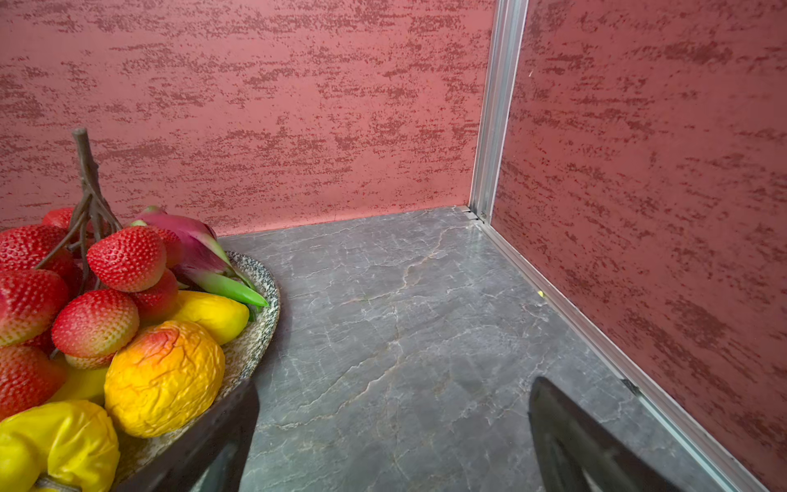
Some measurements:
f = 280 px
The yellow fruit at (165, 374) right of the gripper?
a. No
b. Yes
a
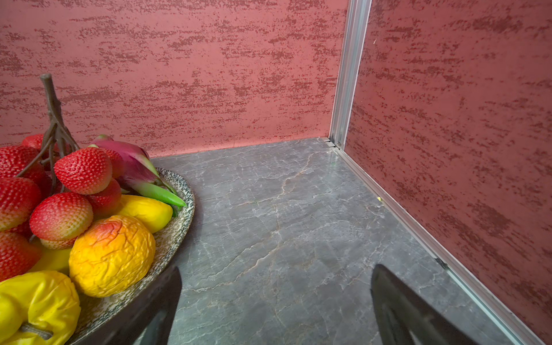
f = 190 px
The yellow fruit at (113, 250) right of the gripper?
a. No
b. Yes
a
